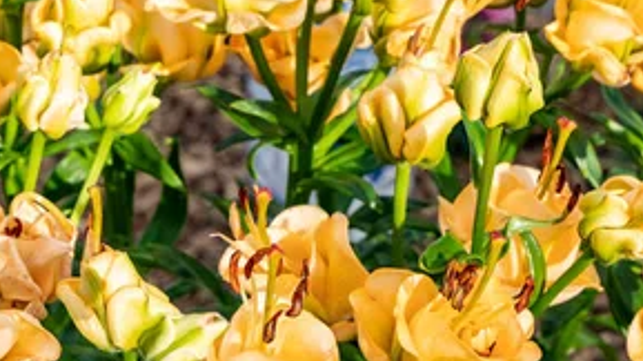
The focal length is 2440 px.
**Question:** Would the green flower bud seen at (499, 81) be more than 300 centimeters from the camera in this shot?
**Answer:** no

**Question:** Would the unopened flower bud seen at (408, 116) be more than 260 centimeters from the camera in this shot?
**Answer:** no

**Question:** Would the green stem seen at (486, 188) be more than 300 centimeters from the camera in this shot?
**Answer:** no

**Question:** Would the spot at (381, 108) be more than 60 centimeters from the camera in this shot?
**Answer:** yes

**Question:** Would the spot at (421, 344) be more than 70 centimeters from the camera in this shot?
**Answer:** yes

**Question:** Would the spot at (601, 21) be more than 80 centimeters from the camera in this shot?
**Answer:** yes

